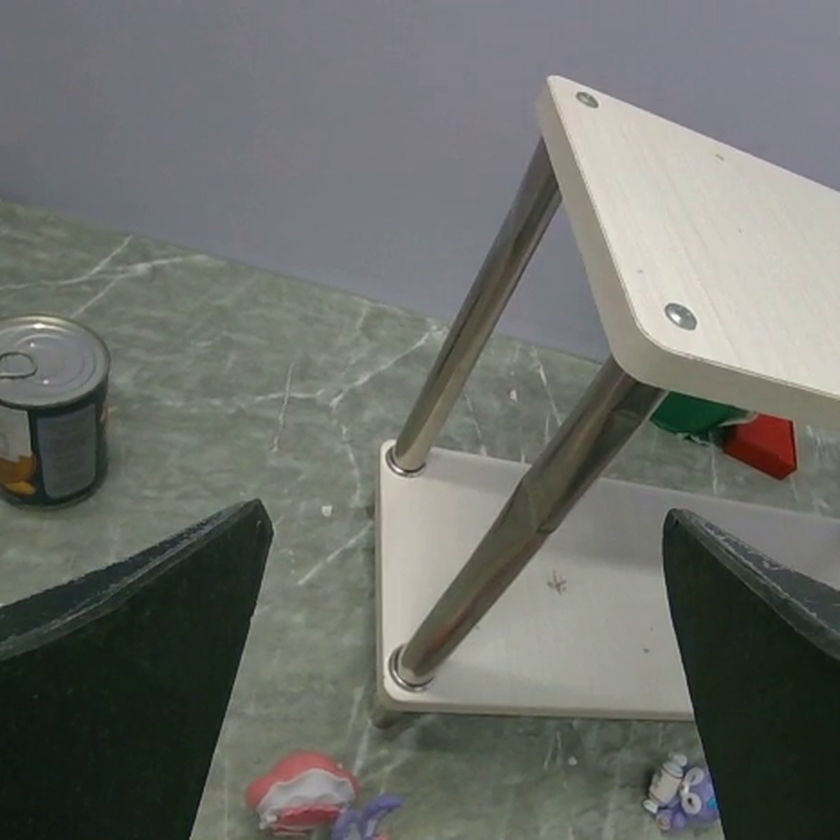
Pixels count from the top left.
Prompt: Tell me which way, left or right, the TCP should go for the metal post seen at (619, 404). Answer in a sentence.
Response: That's right.

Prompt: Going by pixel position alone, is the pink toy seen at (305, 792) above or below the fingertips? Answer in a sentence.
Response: In the image, the pink toy seen at (305, 792) is below the fingertips.

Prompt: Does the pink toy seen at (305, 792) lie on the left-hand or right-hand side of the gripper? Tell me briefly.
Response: Left, I think.

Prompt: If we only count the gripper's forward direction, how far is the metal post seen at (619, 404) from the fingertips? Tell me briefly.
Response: Around 3.5 inches forward.

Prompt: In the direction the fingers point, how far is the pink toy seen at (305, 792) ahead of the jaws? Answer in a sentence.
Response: That'd be 0.3 inches.

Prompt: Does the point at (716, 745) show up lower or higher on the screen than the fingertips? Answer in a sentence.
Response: In the 2D image, the point at (716, 745) appears lower than the fingertips.

